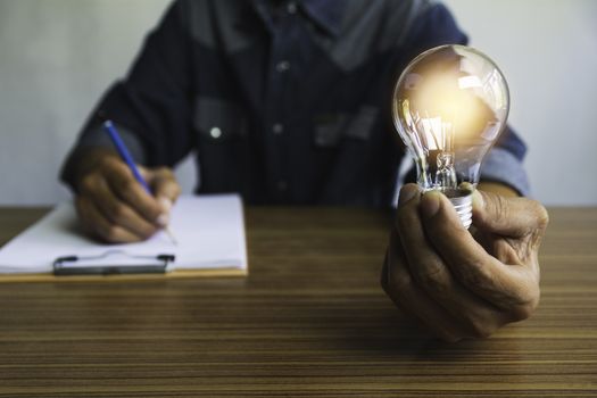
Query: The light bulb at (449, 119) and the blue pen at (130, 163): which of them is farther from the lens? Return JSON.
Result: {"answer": "blue pen"}
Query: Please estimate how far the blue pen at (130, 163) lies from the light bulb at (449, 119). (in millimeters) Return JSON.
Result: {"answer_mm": 340}
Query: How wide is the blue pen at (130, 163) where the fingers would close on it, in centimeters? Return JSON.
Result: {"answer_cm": 0.6}
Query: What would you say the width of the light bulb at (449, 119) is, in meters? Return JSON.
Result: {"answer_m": 0.066}
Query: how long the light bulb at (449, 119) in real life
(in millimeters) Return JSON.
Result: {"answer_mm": 107}
